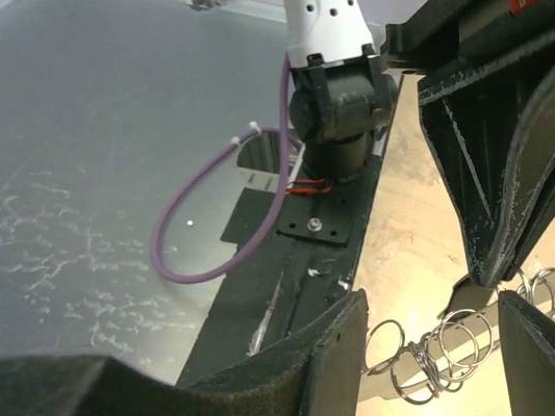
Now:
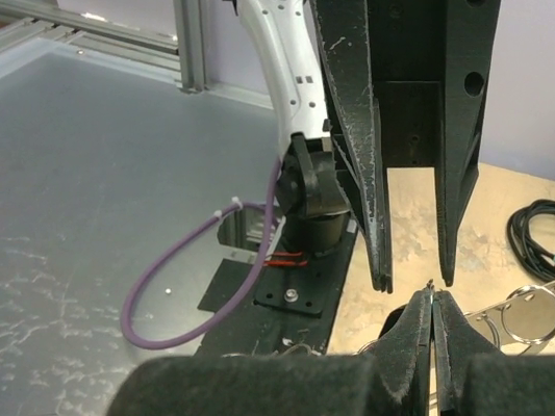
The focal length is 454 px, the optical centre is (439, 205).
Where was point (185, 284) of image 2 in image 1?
[207, 215]
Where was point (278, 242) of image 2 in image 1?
[300, 169]
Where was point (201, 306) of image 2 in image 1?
[224, 237]
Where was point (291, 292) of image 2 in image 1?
[314, 221]
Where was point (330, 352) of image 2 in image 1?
[358, 282]
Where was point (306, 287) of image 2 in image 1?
[330, 215]
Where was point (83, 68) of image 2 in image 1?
out of view
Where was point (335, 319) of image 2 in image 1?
[362, 248]
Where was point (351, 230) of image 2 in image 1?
[377, 152]
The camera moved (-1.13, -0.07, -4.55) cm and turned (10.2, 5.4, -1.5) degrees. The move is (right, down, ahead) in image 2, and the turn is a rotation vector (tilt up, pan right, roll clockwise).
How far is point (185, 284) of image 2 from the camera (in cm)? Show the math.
Match in image 1: (207, 215)
Lens distortion: small
Corrected for the turn = (207, 215) rotated by (-10.2, -5.4, 1.5) degrees = (143, 293)
Disparity in x = 143 - 185 = -42 px
Pixels from centre = 143 - 439 = -296 px
Depth = (focal length × move right - pixels from centre × move ahead) / disparity = (454 × (-1.13) - (-296) × (-4.55)) / (-42) = (-513.02 - 1346.8) / (-42) = -1859.82 / (-42) = 44.3 cm
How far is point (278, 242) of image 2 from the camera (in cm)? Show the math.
Match in image 1: (300, 169)
Lens distortion: small
Corrected for the turn = (300, 169) rotated by (-10.2, -5.4, 1.5) degrees = (251, 246)
Disparity in x = 251 - 278 = -27 px
Pixels from centre = 251 - 439 = -188 px
Depth = (focal length × move right - pixels from centre × move ahead) / disparity = (454 × (-1.13) - (-188) × (-4.55)) / (-27) = (-513.02 - 855.4) / (-27) = -1368.42 / (-27) = 50.7 cm
